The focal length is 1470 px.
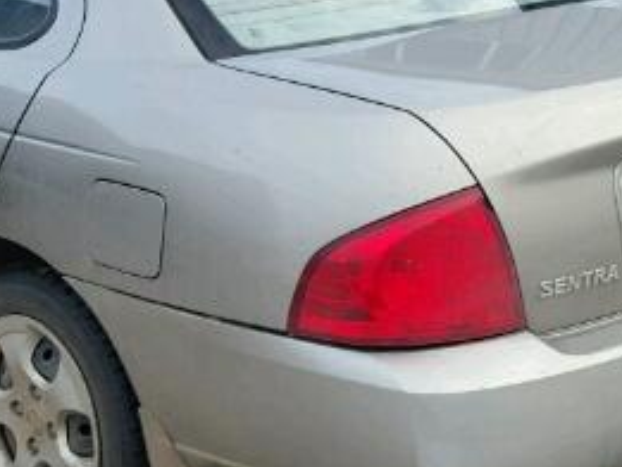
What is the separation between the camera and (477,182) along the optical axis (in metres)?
2.49

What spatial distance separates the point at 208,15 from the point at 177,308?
0.61 meters

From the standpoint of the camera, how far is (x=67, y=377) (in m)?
2.96

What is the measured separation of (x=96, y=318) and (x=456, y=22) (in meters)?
0.96

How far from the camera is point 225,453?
270 centimetres

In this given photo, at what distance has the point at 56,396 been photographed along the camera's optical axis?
3.00 meters

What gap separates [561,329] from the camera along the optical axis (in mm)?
2625

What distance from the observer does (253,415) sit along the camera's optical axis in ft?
8.57

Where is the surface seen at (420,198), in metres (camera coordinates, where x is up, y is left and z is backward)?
(0.06, -0.18, -2.46)

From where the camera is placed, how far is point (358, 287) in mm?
2471

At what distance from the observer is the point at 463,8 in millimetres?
3145

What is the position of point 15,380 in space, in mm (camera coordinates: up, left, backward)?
(-312, 628, -3097)

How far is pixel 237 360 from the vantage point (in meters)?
2.59

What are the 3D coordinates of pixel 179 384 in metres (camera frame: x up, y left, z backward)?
(-0.28, 0.24, -2.70)
